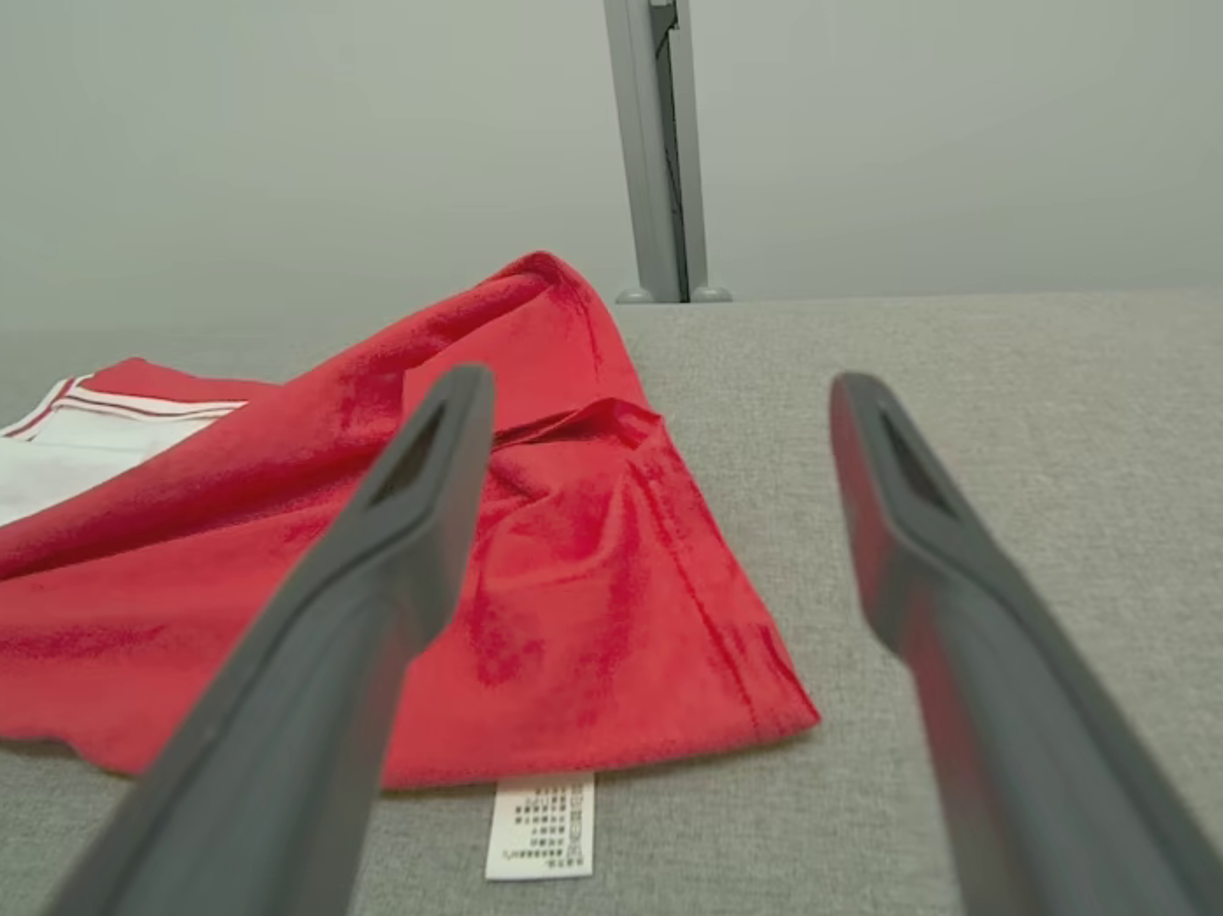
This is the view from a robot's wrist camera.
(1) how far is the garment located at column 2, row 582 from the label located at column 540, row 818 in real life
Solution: 20.6 cm
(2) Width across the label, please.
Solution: 2.4 cm
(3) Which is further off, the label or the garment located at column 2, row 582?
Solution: The garment
